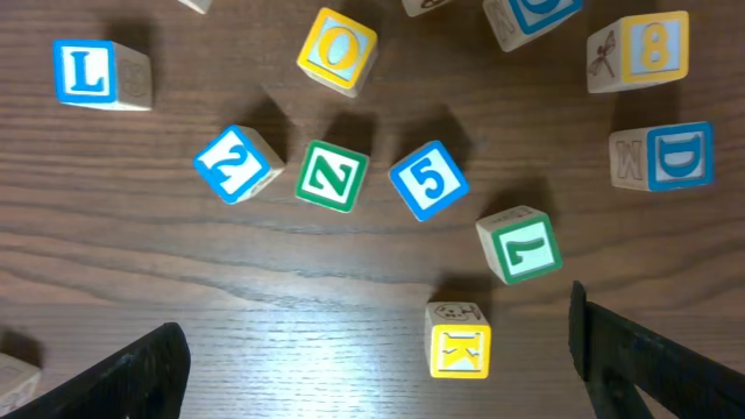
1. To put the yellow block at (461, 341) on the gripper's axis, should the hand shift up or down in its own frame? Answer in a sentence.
In the gripper's frame, the vertical direction toward the yellow block at (461, 341) is down.
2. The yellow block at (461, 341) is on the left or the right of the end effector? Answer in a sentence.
Compared with the jaws, the yellow block at (461, 341) is off to the right.
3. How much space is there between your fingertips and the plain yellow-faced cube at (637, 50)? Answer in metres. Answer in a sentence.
From the fingertips, the distance to the plain yellow-faced cube at (637, 50) comes to 0.184 metres.
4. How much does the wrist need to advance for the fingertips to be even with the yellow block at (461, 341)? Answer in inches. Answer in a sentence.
In the gripper's forward direction, the gap from the tips to the yellow block at (461, 341) measures 3.1 inches.
